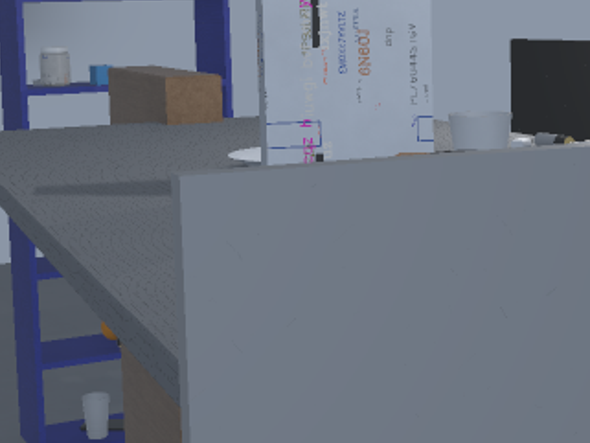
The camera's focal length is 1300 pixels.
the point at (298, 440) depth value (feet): 2.5
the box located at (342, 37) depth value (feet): 4.8
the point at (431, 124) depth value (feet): 4.9
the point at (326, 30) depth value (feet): 4.8
